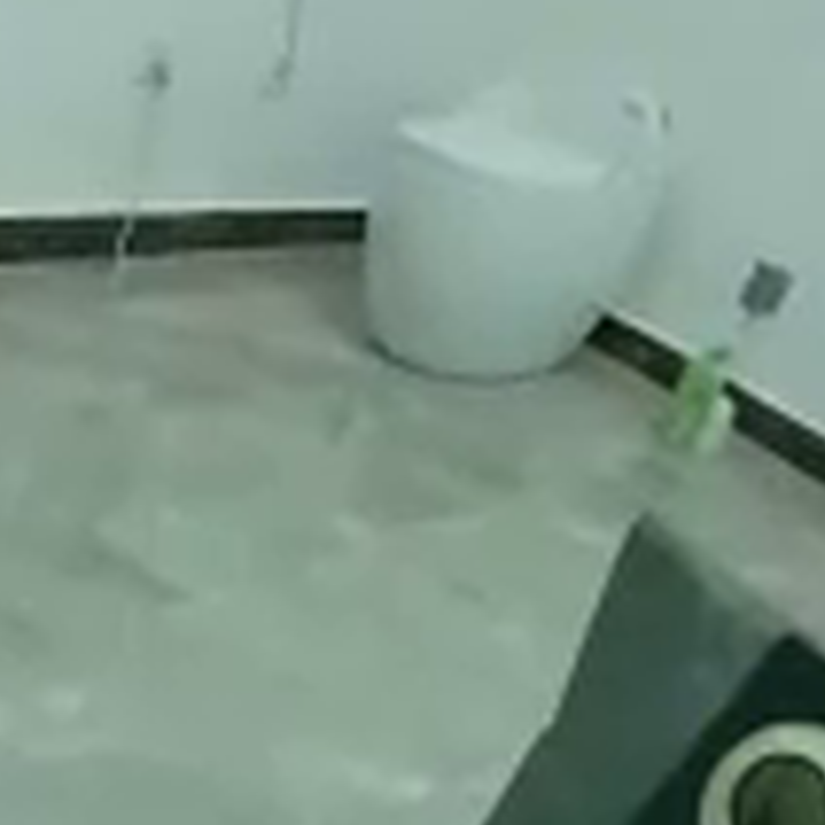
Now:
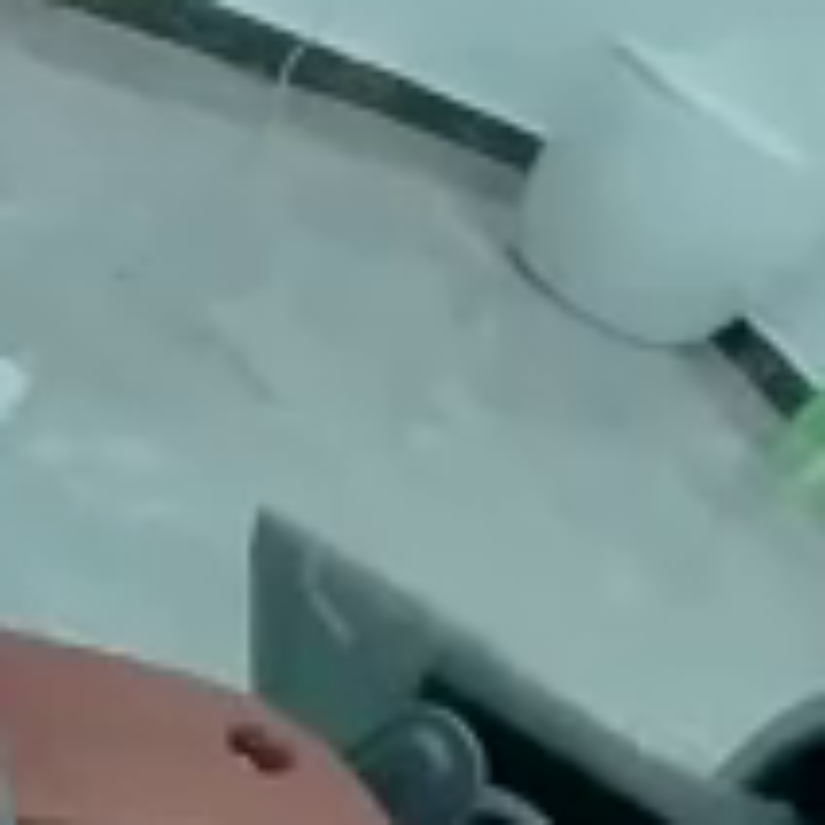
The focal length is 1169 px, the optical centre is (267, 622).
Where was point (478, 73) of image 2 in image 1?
[289, 183]
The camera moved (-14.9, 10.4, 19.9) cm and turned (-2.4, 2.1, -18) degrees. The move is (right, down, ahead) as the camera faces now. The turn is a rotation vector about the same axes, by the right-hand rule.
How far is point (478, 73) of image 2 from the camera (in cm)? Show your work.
Same point in image 1: (289, 183)
Lens distortion: too large to triangulate
Depth by eye ~ 230.3 cm
